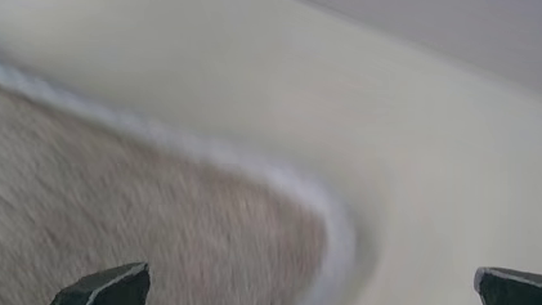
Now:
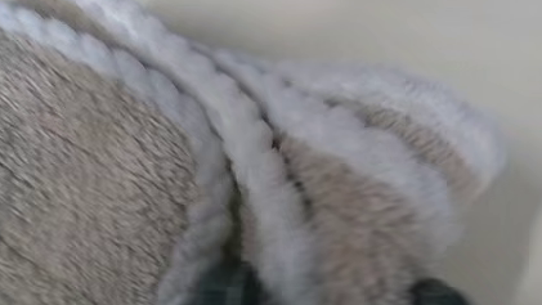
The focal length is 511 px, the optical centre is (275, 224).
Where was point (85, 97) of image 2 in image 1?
out of view
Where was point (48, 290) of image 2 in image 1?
out of view
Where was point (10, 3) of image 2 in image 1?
out of view
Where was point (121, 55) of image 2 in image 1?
out of view
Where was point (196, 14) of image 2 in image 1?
out of view
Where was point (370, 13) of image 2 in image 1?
out of view
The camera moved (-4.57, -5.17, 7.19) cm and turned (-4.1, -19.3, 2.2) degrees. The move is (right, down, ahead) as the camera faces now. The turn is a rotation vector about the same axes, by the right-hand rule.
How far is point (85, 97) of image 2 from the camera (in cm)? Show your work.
In image 1: out of view, so can't triangulate
Depth ≈ 10.5 cm
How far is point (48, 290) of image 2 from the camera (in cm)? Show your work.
In image 1: out of view, so can't triangulate
Depth ≈ 9.2 cm
